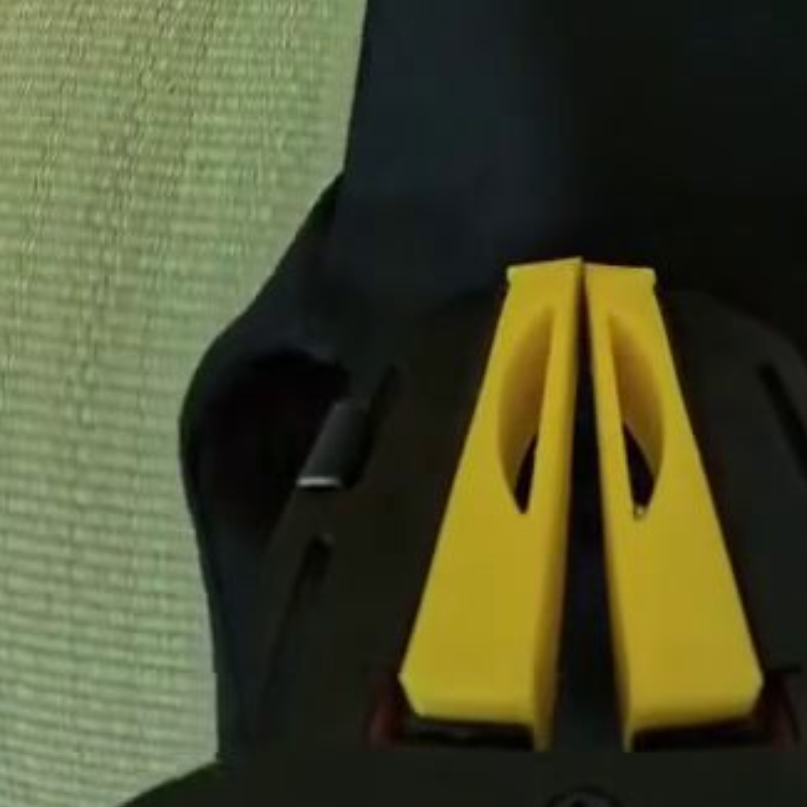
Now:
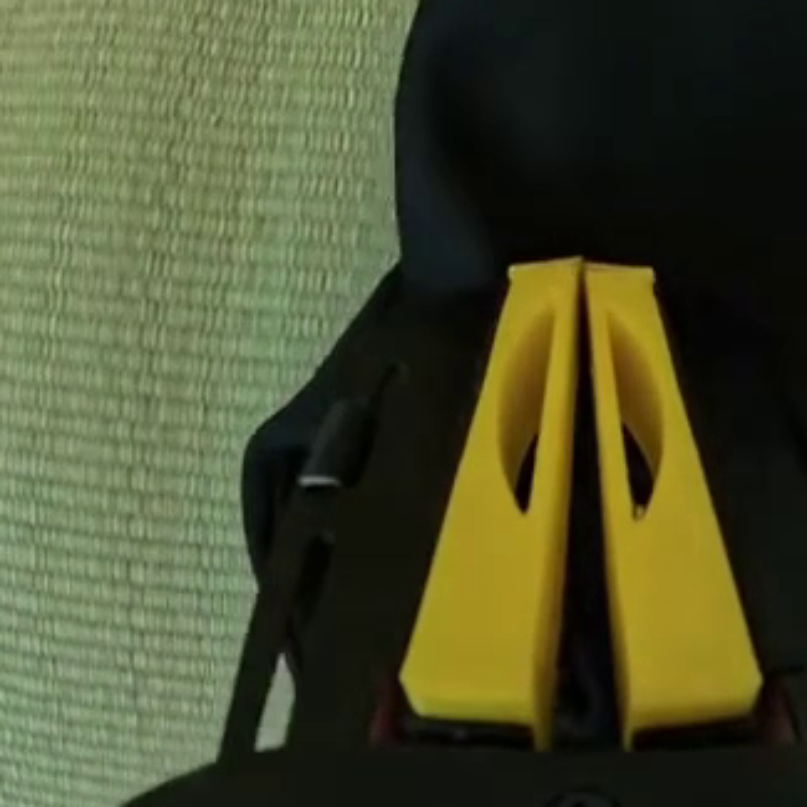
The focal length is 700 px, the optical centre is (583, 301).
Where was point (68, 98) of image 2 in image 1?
[53, 70]
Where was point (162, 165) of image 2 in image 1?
[127, 126]
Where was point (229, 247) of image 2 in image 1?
[175, 186]
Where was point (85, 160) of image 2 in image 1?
[64, 118]
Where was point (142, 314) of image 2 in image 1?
[103, 238]
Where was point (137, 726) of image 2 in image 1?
[72, 593]
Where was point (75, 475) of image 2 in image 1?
[39, 369]
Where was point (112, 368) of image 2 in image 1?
[76, 281]
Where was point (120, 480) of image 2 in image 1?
[75, 373]
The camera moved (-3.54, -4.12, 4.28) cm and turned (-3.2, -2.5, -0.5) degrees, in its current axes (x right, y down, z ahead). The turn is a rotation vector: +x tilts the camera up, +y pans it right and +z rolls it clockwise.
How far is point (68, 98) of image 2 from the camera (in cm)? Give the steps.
Same point in image 1: (53, 70)
Lens distortion: too large to triangulate
Depth ≈ 18.4 cm
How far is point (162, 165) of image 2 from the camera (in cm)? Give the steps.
Same point in image 1: (127, 126)
Lens distortion: too large to triangulate
Depth ≈ 19.2 cm
